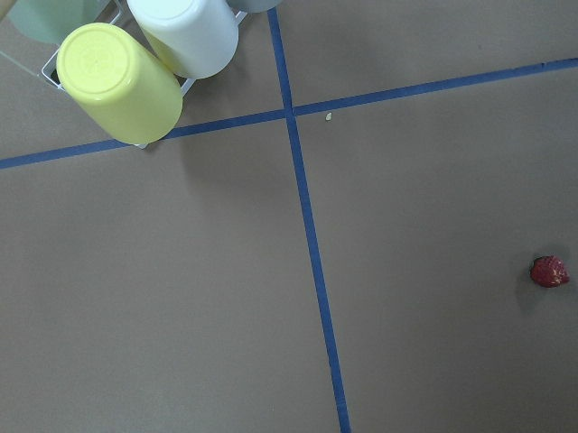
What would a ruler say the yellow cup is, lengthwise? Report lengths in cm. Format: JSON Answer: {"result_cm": 9.8}
